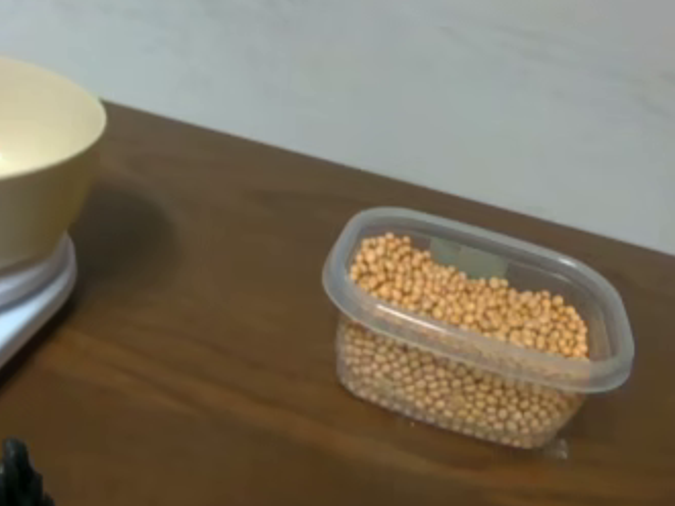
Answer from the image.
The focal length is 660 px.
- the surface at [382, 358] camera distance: 330 mm
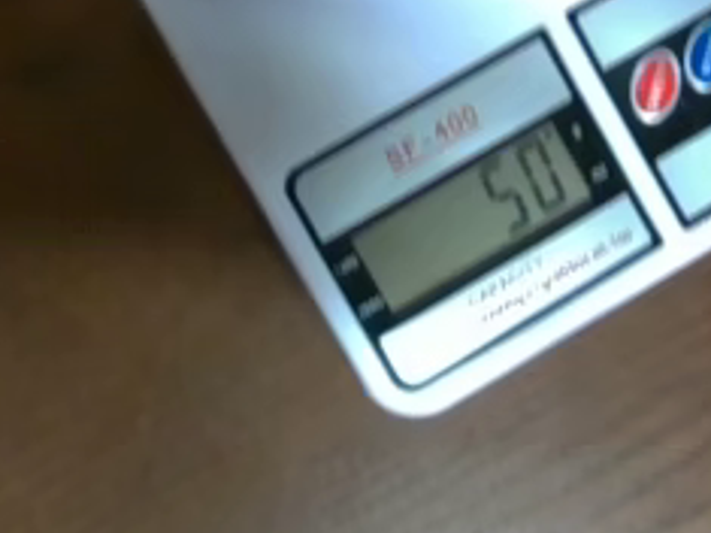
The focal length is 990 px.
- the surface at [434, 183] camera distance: 214 mm
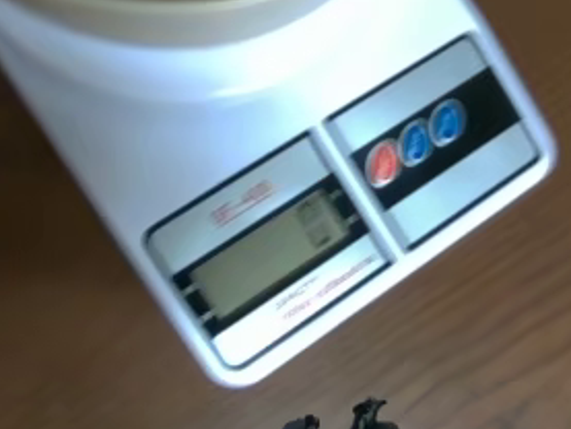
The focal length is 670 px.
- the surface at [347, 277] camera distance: 230 mm
